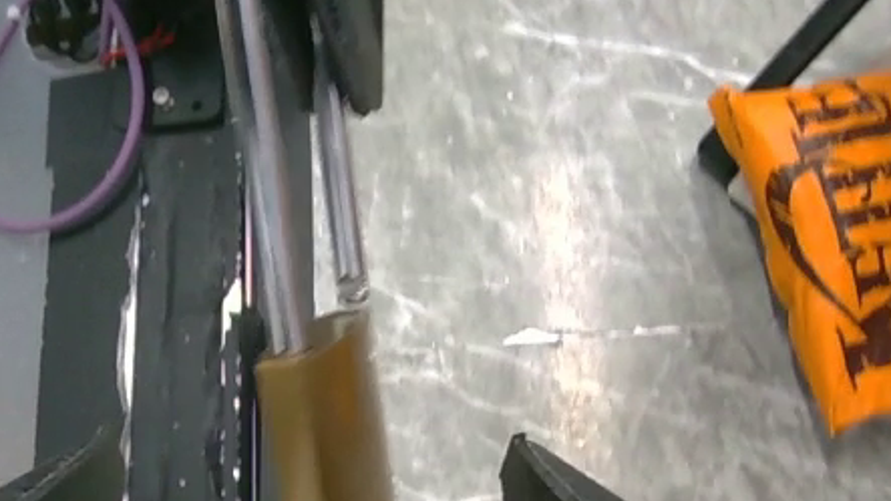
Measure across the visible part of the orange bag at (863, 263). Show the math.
Real span ≈ 15.4 cm
Edges: (837, 82), (886, 412)
Apparent span = √((886 - 837)² + (412 - 82)²) = 334 px
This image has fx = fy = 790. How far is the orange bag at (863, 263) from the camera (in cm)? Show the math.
Depth = focal length · real span / apparent span = 790 · 15.4 / 334 = 36.4 cm
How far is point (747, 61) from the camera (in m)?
0.441
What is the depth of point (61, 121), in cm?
49.4
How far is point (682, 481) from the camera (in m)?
0.383
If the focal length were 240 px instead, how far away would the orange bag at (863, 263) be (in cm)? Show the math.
Depth = focal length · real span / apparent span = 240 · 15.4 / 334 = 11.1 cm
